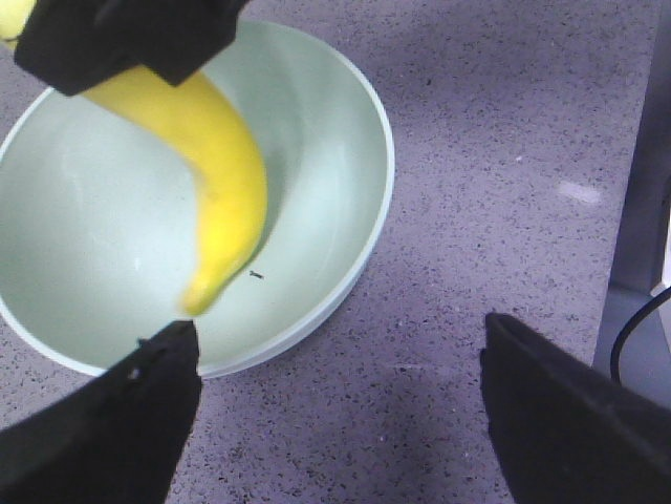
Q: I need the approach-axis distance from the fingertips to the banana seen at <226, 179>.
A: 159 mm
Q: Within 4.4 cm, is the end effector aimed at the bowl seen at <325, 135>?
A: Yes
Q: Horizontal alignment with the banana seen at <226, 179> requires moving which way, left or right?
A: Left
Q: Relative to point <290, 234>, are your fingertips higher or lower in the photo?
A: Lower
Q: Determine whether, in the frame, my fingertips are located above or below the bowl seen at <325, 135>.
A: Below
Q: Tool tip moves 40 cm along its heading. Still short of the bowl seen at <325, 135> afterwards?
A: No
